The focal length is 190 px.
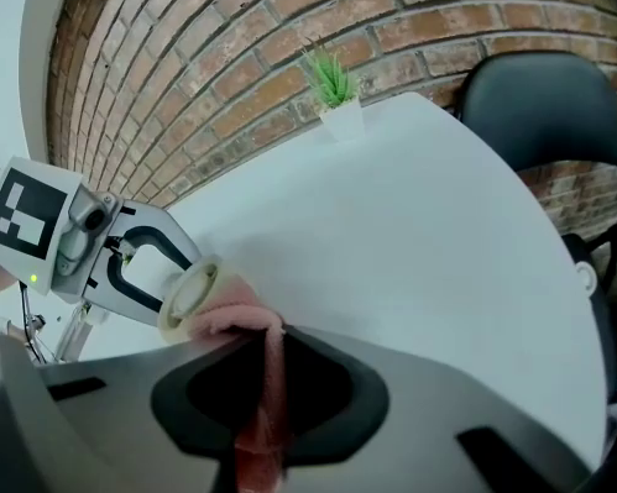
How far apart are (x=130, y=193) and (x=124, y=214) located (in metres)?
0.731

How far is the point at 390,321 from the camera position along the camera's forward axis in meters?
0.096

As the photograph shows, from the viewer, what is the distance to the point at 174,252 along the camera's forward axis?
149 millimetres

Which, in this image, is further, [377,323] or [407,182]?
[407,182]

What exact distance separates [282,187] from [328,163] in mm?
67

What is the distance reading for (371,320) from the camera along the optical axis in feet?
0.330

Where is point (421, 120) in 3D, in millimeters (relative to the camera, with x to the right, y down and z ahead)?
(141, -146, 185)

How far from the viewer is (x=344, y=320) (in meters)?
0.107

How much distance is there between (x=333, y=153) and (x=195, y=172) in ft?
1.355

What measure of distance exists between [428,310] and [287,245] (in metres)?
0.118

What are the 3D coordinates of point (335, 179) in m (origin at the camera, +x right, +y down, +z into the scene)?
(0.030, -0.071, 0.194)

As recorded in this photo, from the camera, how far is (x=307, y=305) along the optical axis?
12.4 centimetres

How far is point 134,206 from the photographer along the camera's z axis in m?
0.121

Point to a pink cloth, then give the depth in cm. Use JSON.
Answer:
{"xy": [249, 326], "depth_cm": 9.9}

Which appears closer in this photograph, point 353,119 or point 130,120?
point 353,119

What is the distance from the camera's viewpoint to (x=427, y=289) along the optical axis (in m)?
0.096

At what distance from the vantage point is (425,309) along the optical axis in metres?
0.090

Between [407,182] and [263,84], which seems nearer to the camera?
[407,182]
